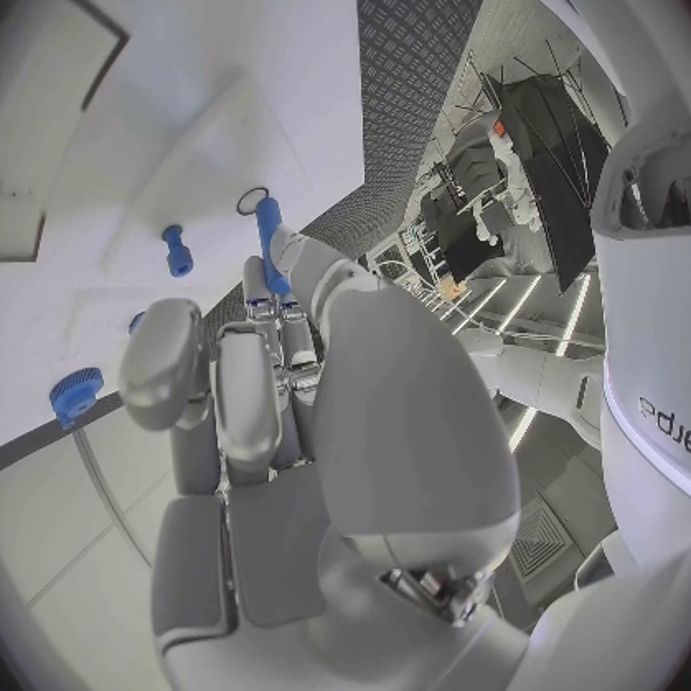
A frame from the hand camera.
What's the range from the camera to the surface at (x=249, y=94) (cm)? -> 6.1 centimeters
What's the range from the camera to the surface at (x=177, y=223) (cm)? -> 8.9 centimeters
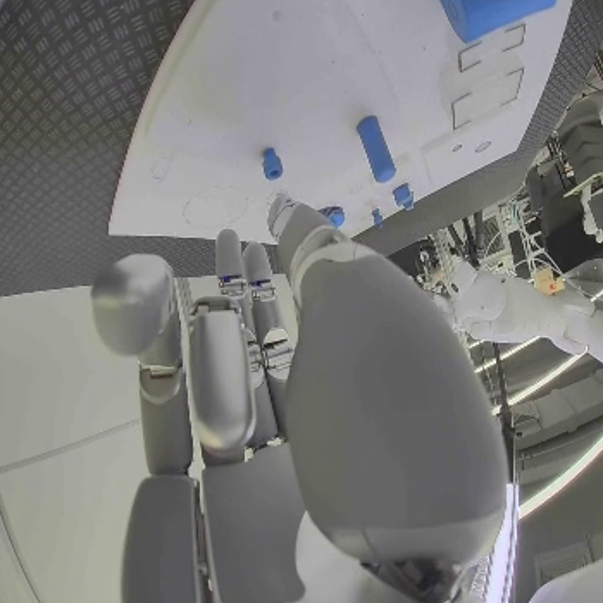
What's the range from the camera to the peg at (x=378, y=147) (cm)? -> 13.7 centimeters
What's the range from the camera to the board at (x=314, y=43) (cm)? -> 9.0 centimeters
